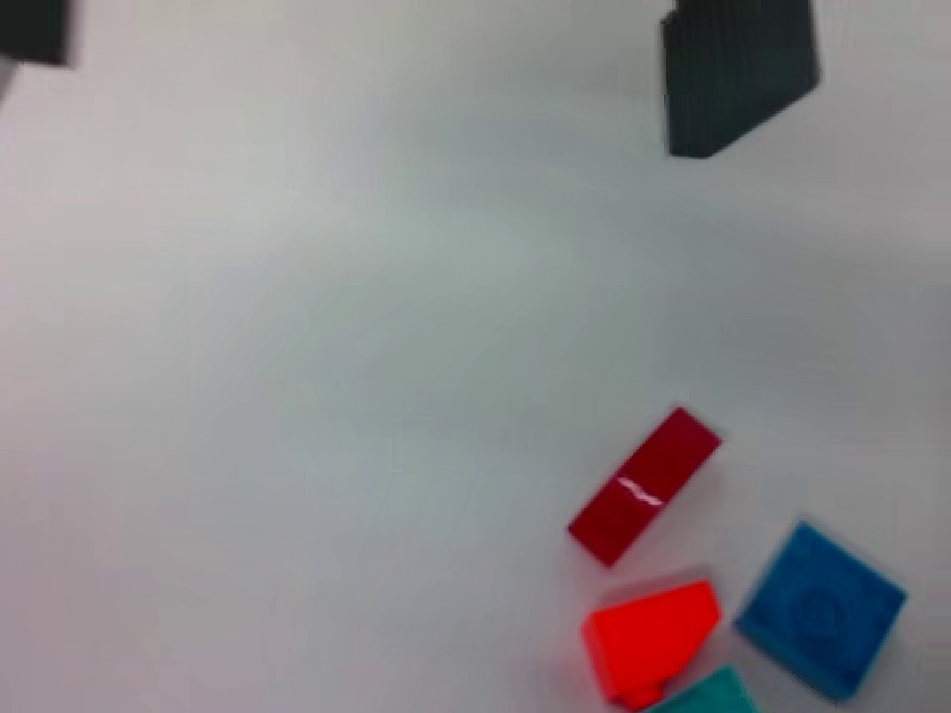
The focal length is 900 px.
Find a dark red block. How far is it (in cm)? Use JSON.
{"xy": [645, 484], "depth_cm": 23.9}
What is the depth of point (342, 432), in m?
0.25
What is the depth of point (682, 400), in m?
0.26
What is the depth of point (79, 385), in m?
0.26
